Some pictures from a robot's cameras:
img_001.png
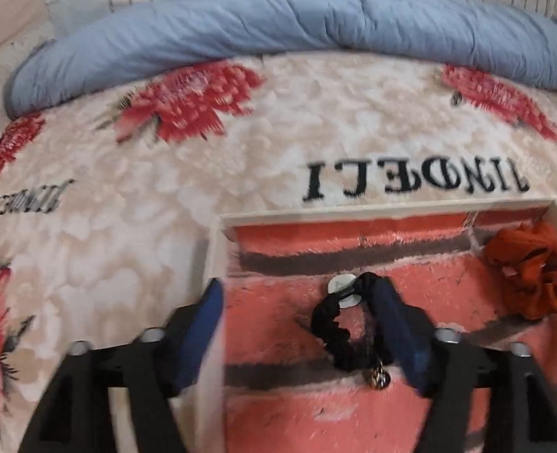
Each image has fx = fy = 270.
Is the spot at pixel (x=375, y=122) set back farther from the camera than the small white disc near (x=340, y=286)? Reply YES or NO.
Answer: YES
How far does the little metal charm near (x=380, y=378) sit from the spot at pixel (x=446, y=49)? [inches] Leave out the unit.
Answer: 23.3
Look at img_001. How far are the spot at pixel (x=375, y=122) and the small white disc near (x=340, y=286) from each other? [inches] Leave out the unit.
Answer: 8.7
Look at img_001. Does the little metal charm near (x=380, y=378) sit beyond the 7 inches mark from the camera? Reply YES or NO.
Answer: NO
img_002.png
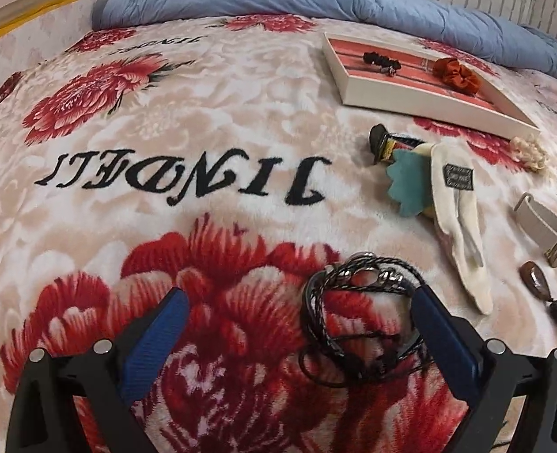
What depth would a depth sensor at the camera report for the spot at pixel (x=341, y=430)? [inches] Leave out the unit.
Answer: 3.5
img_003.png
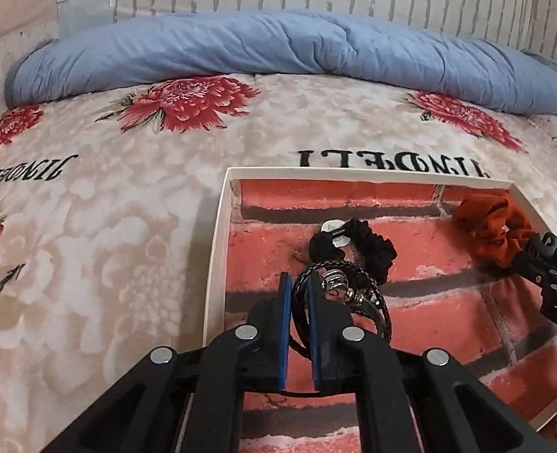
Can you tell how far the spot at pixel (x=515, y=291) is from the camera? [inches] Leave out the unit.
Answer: 6.7
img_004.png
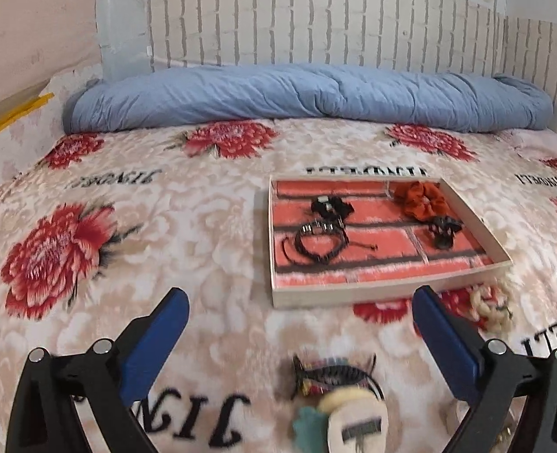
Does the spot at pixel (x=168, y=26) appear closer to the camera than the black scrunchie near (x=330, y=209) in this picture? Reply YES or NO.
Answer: NO
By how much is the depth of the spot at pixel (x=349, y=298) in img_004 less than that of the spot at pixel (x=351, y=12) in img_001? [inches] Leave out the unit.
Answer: 4.3
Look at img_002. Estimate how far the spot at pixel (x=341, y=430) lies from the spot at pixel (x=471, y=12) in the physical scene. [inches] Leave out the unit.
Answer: 51.2
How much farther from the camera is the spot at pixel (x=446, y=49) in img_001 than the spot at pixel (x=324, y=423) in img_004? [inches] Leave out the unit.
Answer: 9.1
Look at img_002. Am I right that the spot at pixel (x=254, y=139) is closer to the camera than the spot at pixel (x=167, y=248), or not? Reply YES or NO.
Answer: NO
